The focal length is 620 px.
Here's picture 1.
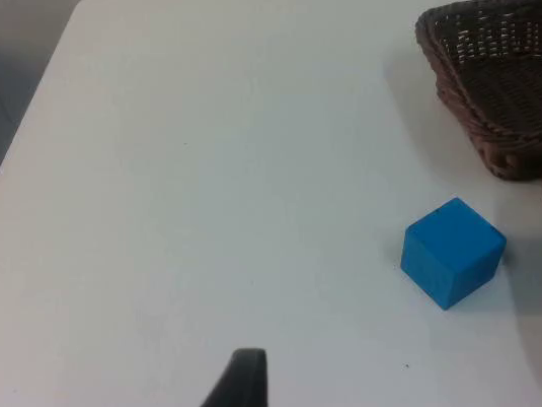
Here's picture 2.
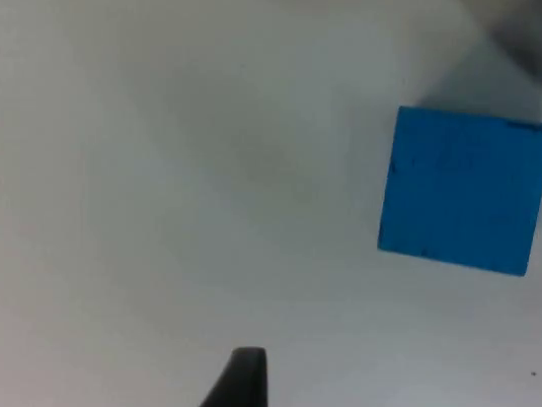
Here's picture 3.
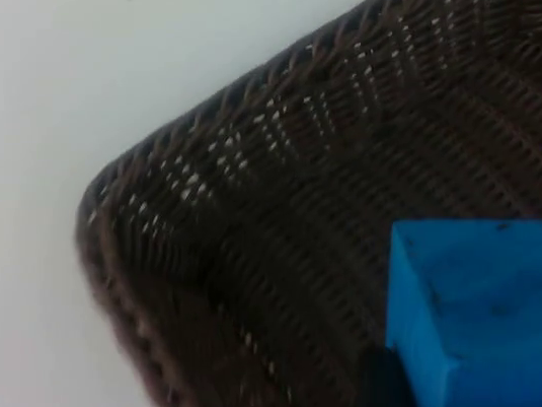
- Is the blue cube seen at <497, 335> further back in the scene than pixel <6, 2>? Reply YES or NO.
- NO
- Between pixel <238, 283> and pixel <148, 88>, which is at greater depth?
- Pixel <148, 88>
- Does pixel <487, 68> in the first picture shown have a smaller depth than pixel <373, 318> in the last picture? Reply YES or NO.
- NO
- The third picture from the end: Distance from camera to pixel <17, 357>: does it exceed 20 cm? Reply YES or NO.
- YES
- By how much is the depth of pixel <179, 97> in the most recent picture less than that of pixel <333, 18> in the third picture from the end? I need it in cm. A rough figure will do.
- 36 cm
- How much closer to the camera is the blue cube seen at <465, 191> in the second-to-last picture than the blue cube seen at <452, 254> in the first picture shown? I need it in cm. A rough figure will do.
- 22 cm
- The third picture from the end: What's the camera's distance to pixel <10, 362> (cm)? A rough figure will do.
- About 45 cm
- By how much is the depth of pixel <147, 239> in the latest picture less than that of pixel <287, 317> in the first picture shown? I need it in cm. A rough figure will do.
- 19 cm
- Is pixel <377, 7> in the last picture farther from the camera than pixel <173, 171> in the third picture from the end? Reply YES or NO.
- NO
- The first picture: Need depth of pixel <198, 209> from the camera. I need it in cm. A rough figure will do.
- About 53 cm
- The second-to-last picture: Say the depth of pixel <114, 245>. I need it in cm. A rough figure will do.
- About 30 cm
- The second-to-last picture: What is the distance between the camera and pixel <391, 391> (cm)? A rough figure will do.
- About 27 cm
